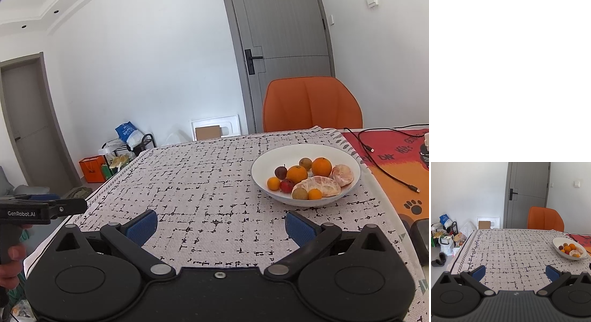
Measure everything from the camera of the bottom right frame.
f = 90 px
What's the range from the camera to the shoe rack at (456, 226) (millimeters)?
1644 mm
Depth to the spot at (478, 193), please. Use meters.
1.484 m
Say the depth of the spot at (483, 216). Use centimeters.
170.8 cm
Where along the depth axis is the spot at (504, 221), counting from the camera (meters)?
1.809 m
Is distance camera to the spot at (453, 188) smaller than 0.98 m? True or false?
false
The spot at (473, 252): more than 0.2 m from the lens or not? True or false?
true
